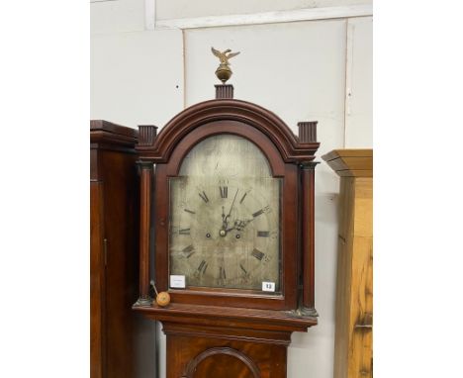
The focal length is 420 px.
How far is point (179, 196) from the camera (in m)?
1.183
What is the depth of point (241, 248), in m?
1.155
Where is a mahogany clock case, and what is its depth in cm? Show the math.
Position in the image: (281, 166)
Edge pixels: (198, 105), (271, 309)
Apparent span = sqrt((271 - 198)^2 + (309 - 105)^2) = 217 px
Actual span: about 57.9 cm
Depth = focal length * actual span / apparent span = 420 * 57.9 / 217 = 112.1 cm
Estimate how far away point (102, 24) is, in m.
1.540
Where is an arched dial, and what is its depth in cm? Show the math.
Position in the image: (225, 217)
Edge pixels: (223, 136), (231, 288)
Apparent span = sqrt((231 - 223)^2 + (288 - 136)^2) = 152 px
Actual span: about 41.7 cm
Depth = focal length * actual span / apparent span = 420 * 41.7 / 152 = 115.2 cm
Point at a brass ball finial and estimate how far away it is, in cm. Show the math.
Position in the image: (224, 64)
Edge pixels: (224, 83), (225, 50)
Apparent span = sqrt((225 - 224)^2 + (83 - 50)^2) = 33 px
Actual span: about 8.7 cm
Depth = focal length * actual span / apparent span = 420 * 8.7 / 33 = 110.7 cm
